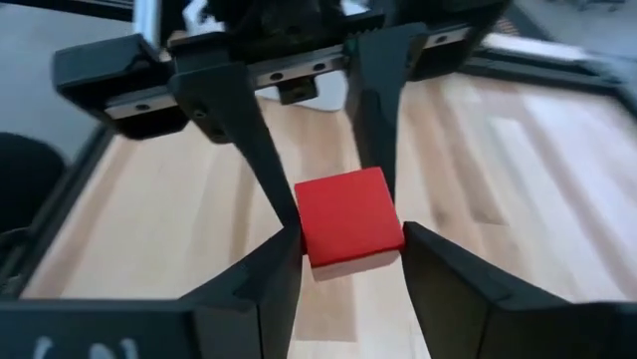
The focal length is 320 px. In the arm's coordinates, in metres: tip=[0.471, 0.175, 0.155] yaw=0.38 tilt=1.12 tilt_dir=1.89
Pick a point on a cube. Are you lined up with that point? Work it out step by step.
Cube: pixel (347, 215)
Going straight down, the gripper lands at: (354, 236)
Offset right in the image ≈ -0.003 m
Offset up in the image ≈ 0.002 m
Image right, in the arm's axes = (cos(yaw), sin(yaw)) = (cos(0.38), sin(0.38)) = (0.929, 0.371)
Image up, in the arm's axes = (-sin(yaw), cos(yaw)) = (-0.371, 0.929)
Move = offset right * image right + offset up * image up = -0.003 * (0.929, 0.371) + 0.002 * (-0.371, 0.929) = (-0.004, 0.001) m
Target = tip + move = (0.471, 0.175) + (-0.004, 0.001) = (0.467, 0.176) m
Length of the move = sqrt((-0.004)^2 + 0.001^2) = 0.004 m
Lined up (within 0.02 m)? 0.004 < 0.02, so yes
